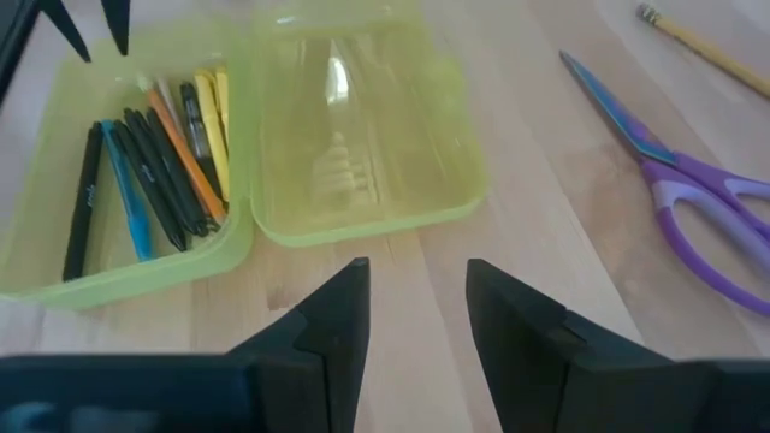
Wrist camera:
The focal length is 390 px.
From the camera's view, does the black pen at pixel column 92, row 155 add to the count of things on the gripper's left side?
yes
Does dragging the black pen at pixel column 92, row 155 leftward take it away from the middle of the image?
yes
